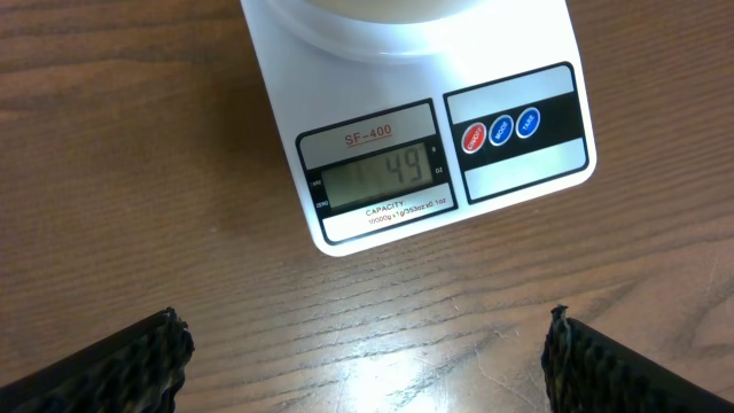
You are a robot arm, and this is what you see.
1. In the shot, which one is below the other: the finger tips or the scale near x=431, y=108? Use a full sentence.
The finger tips appear below the scale near x=431, y=108 in the shot.
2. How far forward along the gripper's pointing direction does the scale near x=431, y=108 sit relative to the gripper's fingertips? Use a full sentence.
To be level with the scale near x=431, y=108, the gripper must still advance 11cm.
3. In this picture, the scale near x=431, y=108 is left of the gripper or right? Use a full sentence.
The lateral correction needed for the scale near x=431, y=108 is to the right.
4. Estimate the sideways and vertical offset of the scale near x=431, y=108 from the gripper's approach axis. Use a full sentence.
The alignment correction needed for the scale near x=431, y=108 in gripper coordinates is 3cm to the right and 4cm up.
